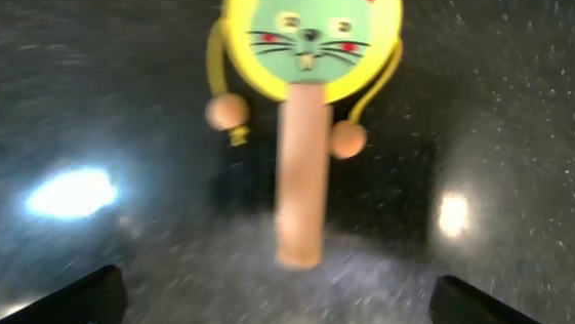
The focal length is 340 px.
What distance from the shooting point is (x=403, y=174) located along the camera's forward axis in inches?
4.55

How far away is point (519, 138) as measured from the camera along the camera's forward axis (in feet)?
0.360

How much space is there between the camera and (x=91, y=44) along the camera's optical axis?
0.121m

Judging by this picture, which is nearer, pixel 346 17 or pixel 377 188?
pixel 346 17

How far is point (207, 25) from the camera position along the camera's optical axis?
0.114 m

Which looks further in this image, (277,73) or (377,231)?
(377,231)

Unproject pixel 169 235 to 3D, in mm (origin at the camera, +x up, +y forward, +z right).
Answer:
(-30, 135, -48)

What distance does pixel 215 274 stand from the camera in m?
0.136

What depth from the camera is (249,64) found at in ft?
0.318

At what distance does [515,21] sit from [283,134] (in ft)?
0.254

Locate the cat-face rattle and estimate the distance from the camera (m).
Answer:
[304,108], 0.097 m

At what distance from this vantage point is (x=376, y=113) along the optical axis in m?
0.112

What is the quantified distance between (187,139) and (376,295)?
0.093 m

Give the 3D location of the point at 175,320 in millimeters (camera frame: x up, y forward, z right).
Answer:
(-69, 144, -49)

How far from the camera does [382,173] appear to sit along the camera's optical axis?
11.6cm

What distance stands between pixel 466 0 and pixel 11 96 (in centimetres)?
16.7

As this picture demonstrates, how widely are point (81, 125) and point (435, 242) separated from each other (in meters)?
0.140
